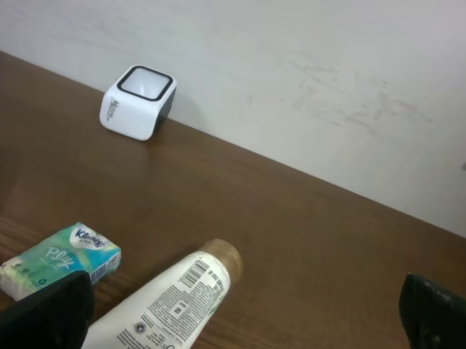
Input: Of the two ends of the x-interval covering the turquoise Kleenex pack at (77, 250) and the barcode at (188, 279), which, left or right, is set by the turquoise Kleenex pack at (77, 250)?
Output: Left.
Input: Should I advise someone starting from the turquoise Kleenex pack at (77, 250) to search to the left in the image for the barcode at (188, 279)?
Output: No.
